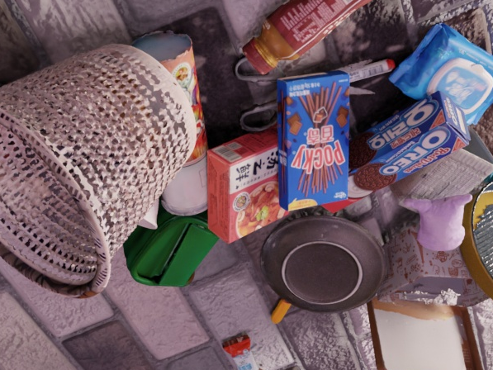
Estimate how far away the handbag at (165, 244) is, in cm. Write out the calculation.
Opposite edges: (206, 211), (155, 286)
Physical span across the view ≈ 11.7 cm
Apparent span = √((206 - 155)² + (286 - 211)²) = 91 px
Focal length ≈ 760 px
Depth = focal length × physical span / apparent span = 760 × 11.7 / 91 = 97.7 cm
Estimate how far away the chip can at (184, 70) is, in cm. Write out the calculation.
Opposite edges: (160, 31), (193, 215)
Physical span across the view ≈ 21.4 cm
Apparent span = √((193 - 160)² + (215 - 31)²) = 187 px
Depth = focal length × physical span / apparent span = 760 × 21.4 / 187 = 87.0 cm
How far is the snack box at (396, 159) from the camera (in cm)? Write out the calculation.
Opposite edges: (323, 205), (468, 131)
Physical span across the view ≈ 20.3 cm
Apparent span = √((468 - 323)² + (205 - 131)²) = 163 px
Depth = focal length × physical span / apparent span = 760 × 20.3 / 163 = 94.7 cm
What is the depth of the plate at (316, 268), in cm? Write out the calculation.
Opposite edges: (262, 267), (387, 267)
Physical span across the view ≈ 17.7 cm
Apparent span = 387 - 262 = 125 px
Depth = focal length × physical span / apparent span = 760 × 17.7 / 125 = 107.6 cm
